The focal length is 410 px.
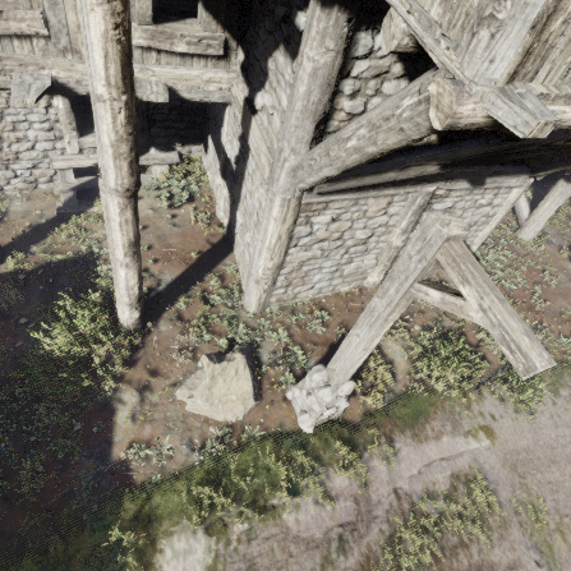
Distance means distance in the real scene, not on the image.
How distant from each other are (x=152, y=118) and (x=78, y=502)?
25.4 feet

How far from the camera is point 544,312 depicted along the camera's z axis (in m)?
9.09

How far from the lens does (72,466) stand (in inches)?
265

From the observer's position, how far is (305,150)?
5.17 m

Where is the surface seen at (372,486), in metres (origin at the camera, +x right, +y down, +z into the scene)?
(1.38, 3.10, 6.54)

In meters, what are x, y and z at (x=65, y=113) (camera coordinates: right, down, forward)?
(-4.67, -3.72, 8.82)

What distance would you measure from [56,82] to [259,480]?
6.78 m

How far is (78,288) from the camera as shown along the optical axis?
847cm

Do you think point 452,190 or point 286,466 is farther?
point 452,190

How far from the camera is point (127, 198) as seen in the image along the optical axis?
527 centimetres

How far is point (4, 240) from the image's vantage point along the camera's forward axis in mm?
9249

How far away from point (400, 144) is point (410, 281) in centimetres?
133

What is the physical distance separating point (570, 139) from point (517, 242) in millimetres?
6299

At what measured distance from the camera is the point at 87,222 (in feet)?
31.5

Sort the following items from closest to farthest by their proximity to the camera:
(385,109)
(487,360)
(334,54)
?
(385,109) < (334,54) < (487,360)

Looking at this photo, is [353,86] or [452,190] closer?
[353,86]

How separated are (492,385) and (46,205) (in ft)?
34.8

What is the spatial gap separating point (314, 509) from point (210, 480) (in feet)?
5.35

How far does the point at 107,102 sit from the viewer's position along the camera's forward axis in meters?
4.13

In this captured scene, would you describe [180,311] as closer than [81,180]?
Yes

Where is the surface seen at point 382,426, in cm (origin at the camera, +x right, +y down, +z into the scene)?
(170, 240, 716)

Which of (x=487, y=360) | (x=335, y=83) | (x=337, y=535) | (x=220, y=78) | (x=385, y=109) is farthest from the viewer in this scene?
(x=487, y=360)

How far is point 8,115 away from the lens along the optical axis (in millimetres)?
8575
